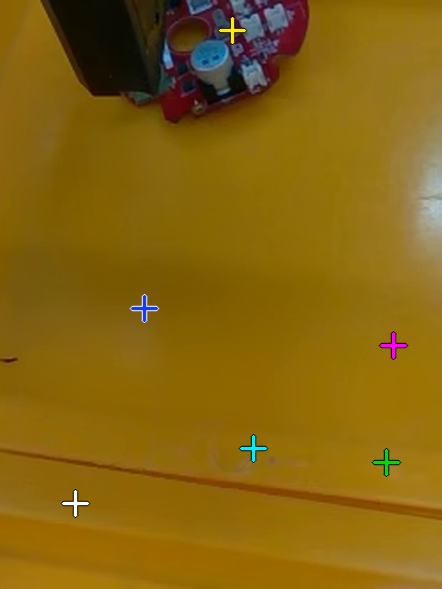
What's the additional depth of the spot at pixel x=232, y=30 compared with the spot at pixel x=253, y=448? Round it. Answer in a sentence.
The spot at pixel x=232, y=30 is farther by 15 centimeters.
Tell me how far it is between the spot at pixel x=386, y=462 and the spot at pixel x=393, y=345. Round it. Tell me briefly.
About 9 centimeters, straight-line.
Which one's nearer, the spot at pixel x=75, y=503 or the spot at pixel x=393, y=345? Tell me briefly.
Looks like the spot at pixel x=75, y=503.
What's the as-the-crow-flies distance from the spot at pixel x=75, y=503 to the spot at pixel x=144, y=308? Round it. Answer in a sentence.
My estimate is 11 centimeters.
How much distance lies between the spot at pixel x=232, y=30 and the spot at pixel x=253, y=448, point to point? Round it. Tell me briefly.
Just about 21 centimeters.
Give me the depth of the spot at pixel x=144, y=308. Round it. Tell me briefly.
Looks like 27 centimeters.
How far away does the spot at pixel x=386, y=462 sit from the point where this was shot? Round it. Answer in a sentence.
It's roughly 16 centimeters from the lens.
